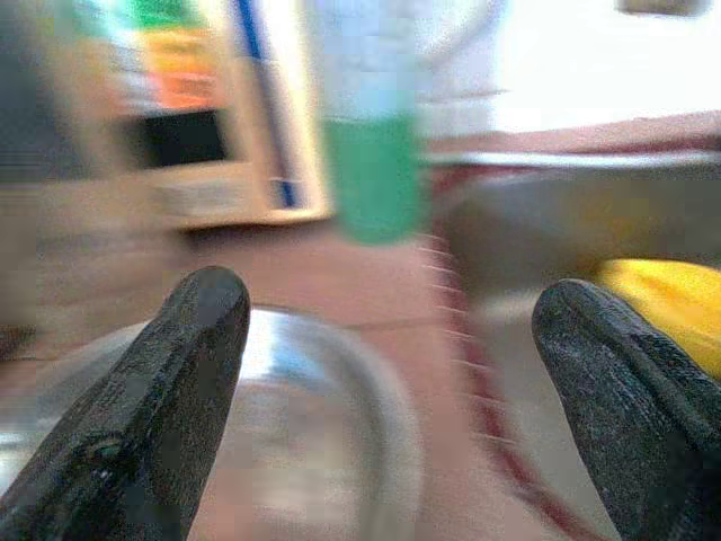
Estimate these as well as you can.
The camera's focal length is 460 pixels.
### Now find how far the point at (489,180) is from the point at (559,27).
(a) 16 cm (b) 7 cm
(a)

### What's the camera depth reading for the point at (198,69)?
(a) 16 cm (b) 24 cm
(b)

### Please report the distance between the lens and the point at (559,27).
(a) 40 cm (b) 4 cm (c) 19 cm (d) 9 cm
(a)

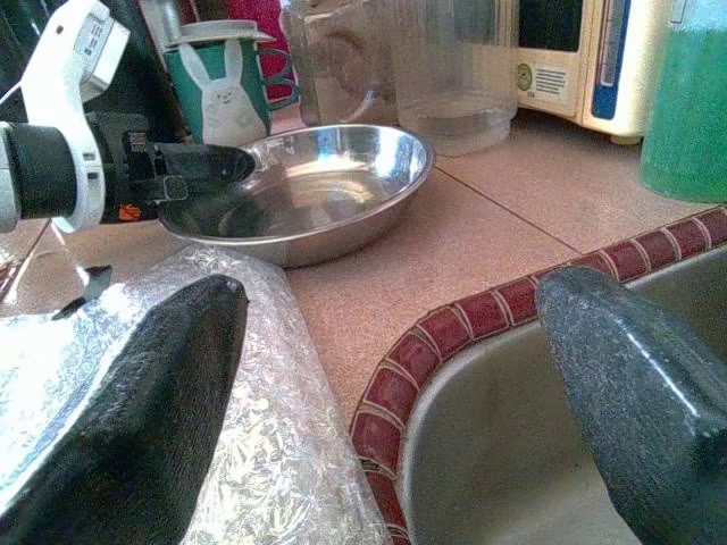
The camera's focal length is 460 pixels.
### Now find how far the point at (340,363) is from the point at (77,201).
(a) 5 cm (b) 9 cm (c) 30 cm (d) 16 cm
(d)

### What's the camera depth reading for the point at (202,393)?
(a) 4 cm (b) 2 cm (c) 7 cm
(c)

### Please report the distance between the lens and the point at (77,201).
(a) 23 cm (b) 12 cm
(a)

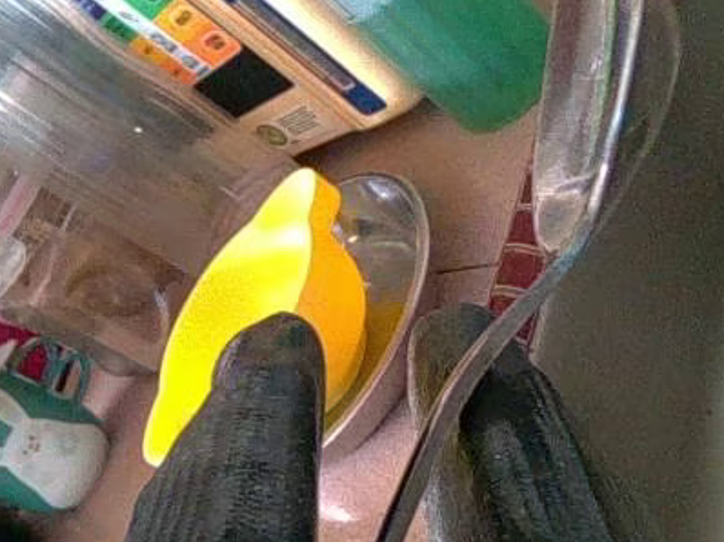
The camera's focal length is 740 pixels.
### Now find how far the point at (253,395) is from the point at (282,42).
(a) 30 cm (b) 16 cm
(a)

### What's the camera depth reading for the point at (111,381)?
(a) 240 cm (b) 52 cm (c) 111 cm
(b)

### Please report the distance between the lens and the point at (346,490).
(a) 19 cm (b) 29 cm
(b)

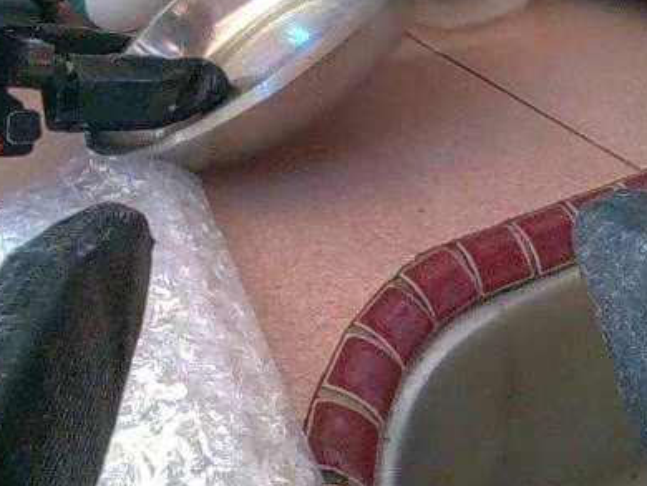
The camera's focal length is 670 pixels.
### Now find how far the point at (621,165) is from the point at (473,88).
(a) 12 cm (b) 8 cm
(b)

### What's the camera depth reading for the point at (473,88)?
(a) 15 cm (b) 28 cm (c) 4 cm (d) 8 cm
(b)

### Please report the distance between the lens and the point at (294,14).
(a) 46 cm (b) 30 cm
(b)

